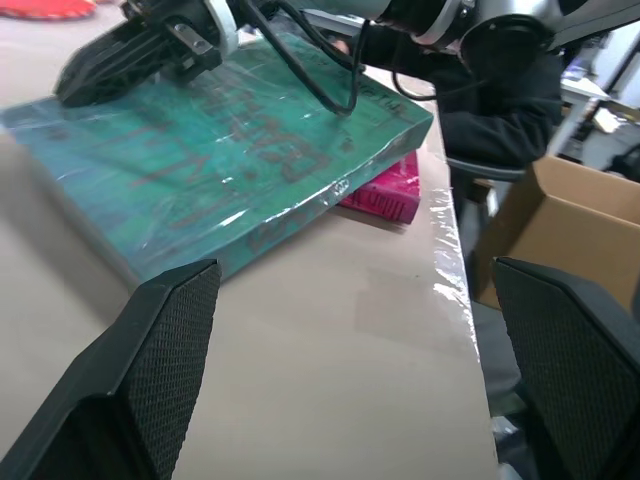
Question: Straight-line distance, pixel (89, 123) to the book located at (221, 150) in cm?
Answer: ~8.1 centimetres

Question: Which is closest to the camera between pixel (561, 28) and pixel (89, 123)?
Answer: The closer one is pixel (89, 123).

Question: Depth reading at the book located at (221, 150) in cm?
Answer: About 23.9 centimetres from the camera.

